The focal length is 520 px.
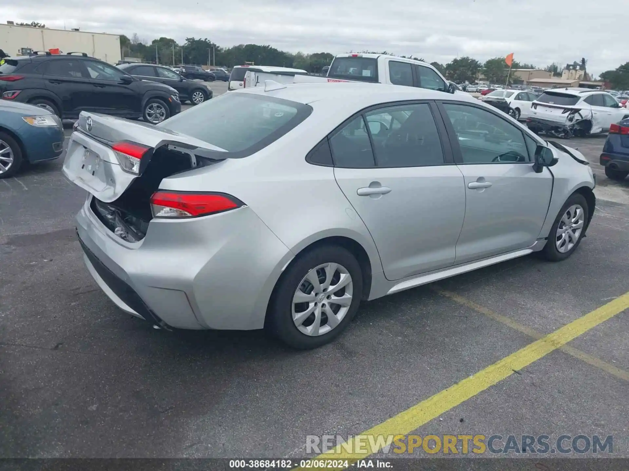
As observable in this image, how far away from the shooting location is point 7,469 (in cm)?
227

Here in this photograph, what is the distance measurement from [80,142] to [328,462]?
245 cm

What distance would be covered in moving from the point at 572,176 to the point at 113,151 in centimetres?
400

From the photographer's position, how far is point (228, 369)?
3088 mm

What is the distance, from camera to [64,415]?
8.57 feet

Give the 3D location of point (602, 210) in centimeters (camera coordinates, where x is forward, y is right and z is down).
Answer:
(737, 411, -36)

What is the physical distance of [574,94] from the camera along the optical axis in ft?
53.3

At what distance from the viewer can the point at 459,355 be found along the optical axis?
11.0 feet

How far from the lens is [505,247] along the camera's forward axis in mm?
4355

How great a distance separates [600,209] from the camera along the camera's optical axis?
24.3ft

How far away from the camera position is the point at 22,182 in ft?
22.9

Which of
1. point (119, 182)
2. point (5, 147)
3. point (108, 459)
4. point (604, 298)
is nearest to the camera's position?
point (108, 459)

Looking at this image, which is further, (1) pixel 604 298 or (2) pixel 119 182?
(1) pixel 604 298

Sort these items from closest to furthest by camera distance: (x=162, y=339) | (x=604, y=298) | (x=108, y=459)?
(x=108, y=459)
(x=162, y=339)
(x=604, y=298)

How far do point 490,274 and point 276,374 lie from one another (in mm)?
2568

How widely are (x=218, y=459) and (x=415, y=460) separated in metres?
0.93

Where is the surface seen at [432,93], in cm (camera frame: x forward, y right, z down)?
(390, 89, -107)

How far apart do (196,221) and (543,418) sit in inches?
83.5

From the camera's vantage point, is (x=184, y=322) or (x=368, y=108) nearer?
(x=184, y=322)

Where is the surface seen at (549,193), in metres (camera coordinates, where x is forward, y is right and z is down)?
(4.55, 2.07, -0.37)

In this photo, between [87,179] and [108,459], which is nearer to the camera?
[108,459]

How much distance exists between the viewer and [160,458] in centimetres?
238

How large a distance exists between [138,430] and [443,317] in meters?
2.28
